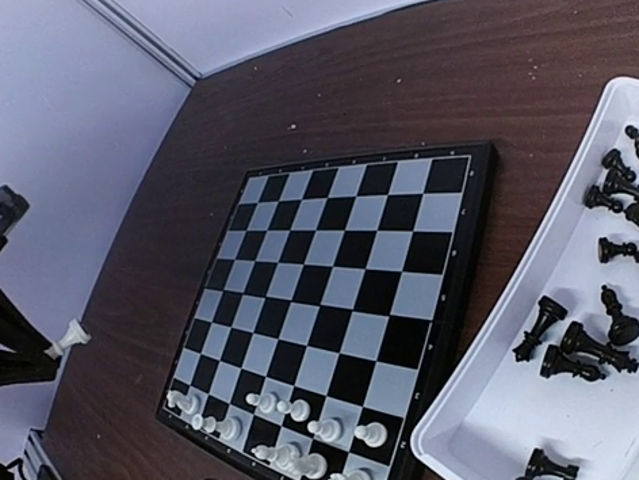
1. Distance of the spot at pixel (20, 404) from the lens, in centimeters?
64.4 cm
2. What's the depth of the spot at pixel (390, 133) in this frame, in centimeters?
41.5 cm
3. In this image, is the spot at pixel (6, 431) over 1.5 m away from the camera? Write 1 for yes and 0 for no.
0
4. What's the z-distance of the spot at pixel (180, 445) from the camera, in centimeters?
40.0 cm
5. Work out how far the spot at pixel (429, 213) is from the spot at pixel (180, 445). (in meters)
0.314 m
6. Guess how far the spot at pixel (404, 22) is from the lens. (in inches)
19.5 in
